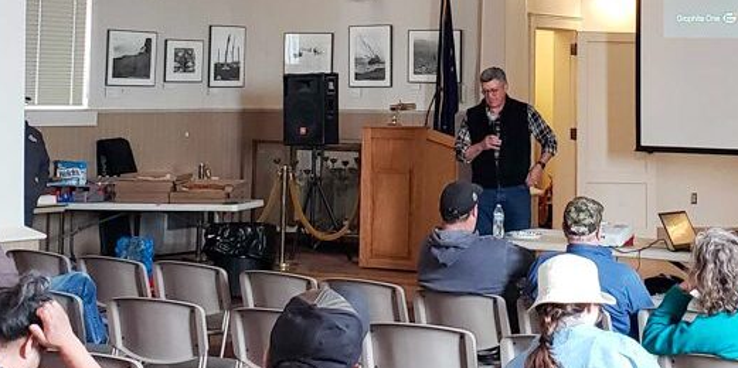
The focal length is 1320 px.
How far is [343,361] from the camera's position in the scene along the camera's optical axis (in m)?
2.42

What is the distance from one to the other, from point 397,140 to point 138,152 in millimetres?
2879

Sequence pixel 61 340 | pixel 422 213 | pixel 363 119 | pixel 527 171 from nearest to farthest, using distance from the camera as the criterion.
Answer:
1. pixel 61 340
2. pixel 527 171
3. pixel 422 213
4. pixel 363 119

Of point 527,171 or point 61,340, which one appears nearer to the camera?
point 61,340

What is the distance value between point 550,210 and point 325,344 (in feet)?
37.9

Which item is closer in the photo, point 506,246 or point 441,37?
point 506,246

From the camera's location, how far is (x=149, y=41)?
12663 mm

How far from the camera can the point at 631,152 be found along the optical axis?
1238cm

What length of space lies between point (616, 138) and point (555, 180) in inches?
49.1

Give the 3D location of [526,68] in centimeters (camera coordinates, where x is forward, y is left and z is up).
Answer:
(1216, -145, 107)

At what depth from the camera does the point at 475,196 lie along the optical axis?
6.04 metres

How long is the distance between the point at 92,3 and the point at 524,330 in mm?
7672

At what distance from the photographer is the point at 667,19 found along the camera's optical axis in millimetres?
10380

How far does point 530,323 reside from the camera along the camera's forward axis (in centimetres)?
558

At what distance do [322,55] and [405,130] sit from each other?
8.08 ft

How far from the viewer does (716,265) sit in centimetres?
440

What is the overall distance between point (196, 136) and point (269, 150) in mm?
784

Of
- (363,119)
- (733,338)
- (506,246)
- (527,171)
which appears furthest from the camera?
(363,119)

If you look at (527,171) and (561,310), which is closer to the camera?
(561,310)

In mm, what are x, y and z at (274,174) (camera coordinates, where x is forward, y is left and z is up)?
(13316, 953, 92)

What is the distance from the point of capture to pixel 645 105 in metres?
10.7

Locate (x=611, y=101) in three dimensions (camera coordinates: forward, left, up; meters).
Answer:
(12.33, -2.28, 0.78)

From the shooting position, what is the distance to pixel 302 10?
13.3 metres
